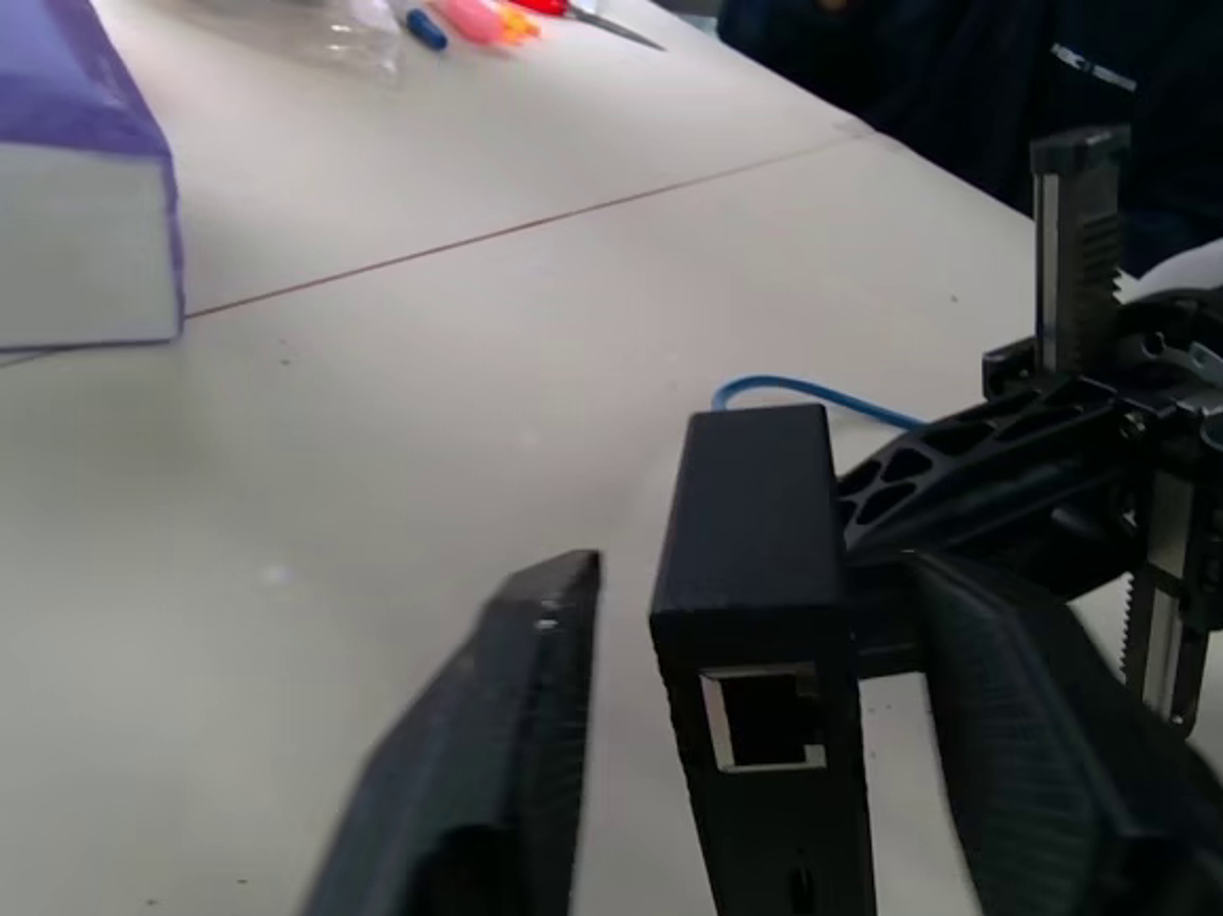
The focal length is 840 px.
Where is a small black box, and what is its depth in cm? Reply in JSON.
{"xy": [750, 629], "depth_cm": 9.0}
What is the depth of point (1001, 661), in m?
0.075
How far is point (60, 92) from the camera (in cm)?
20.4
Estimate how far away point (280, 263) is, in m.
0.291
